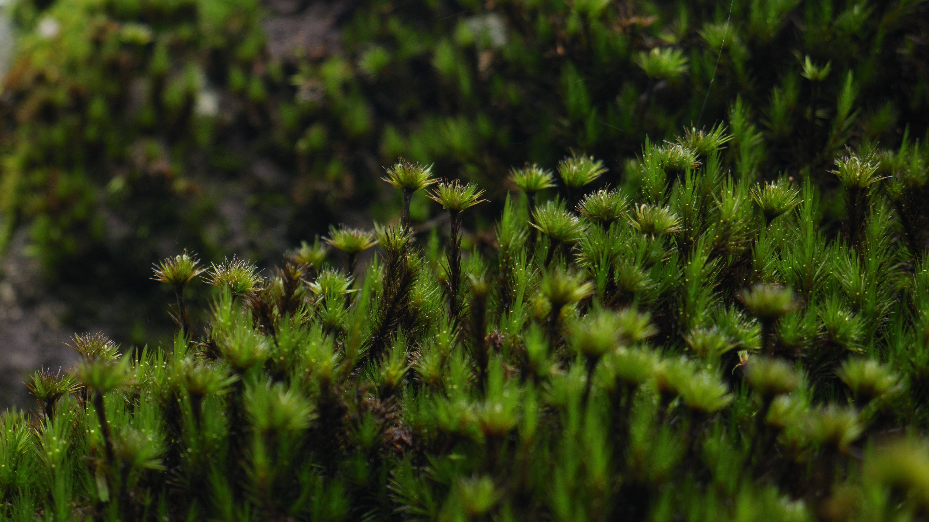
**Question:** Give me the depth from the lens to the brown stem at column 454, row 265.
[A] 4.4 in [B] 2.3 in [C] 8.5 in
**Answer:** A

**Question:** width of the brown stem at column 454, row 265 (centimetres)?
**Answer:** 0.2 cm.

